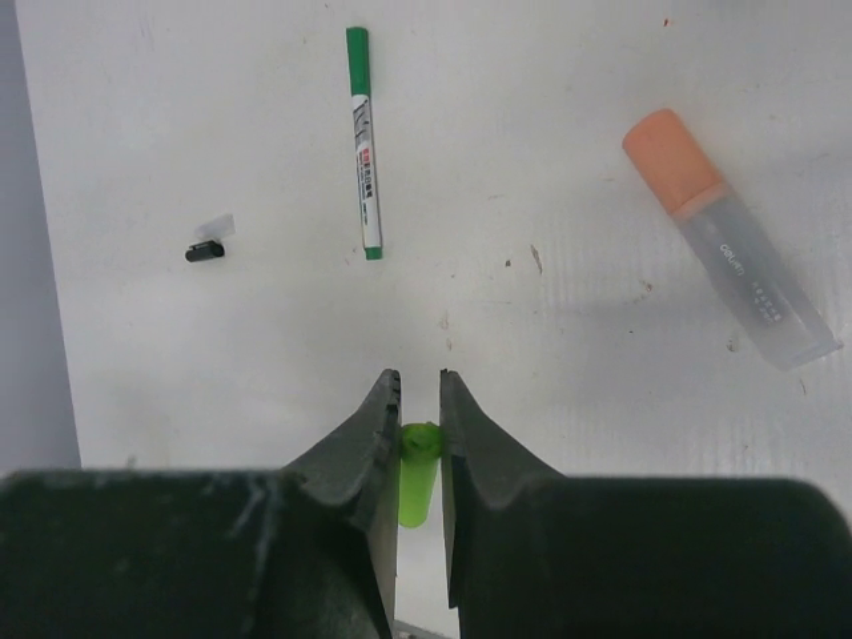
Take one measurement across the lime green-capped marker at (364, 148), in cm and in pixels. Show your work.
Actual size: about 13.8 cm
Edges: (356, 27), (372, 258)
Size in the image = sqrt((372 - 356)^2 + (258 - 27)^2) = 232 px
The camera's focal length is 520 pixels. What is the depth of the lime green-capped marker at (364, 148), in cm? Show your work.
Distance = focal length * actual size / size in the image = 520 * 13.8 / 232 = 30.9 cm
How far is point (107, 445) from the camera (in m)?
0.58
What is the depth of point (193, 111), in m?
0.42
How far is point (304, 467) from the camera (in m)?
0.08
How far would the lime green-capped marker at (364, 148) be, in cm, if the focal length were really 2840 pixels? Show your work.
Distance = focal length * actual size / size in the image = 2840 * 13.8 / 232 = 168.9 cm
